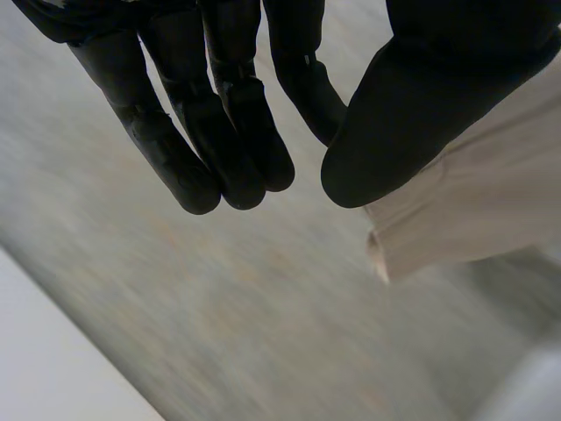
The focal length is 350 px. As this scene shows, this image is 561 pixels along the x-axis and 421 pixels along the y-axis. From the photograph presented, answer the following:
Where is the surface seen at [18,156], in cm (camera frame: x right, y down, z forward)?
(-45.3, -9.8, 58.8)

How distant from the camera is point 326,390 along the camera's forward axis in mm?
546

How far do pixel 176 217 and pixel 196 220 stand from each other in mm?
34

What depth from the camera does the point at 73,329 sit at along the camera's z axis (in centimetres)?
54.9

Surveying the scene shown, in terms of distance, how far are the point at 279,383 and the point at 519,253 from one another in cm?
44.8

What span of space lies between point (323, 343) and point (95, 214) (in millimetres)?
432

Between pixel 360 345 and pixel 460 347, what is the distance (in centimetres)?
16.2

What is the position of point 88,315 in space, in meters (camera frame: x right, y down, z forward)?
(-0.316, 0.167, 0.561)

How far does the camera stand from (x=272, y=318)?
1.819 feet

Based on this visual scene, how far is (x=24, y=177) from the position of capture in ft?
1.917

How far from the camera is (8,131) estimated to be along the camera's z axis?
593 millimetres

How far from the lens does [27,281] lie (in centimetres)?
55.6

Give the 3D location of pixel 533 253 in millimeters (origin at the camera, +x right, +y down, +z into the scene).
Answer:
(416, 67, 563)

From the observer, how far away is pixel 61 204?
0.578 metres

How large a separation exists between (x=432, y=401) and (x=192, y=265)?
444mm

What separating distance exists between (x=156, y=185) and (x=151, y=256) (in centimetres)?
11.8

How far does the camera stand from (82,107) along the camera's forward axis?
23.28 inches

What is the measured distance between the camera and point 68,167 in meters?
0.583
